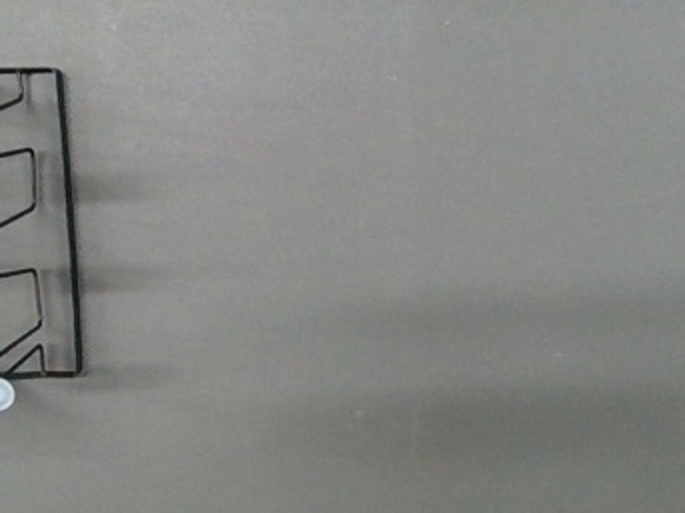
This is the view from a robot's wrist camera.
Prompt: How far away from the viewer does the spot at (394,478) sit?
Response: 60.6 centimeters

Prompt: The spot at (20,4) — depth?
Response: 52.9 centimeters

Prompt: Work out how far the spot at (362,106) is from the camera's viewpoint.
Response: 55.4 centimeters

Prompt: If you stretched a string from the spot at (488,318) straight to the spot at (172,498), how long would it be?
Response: 28.5 centimeters

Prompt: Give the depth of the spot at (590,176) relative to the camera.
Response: 57.2 centimeters

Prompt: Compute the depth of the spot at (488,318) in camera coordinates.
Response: 58.7 centimeters

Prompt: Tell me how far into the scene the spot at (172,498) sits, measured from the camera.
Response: 60.0 centimeters

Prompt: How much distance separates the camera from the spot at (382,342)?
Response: 58.5 centimeters

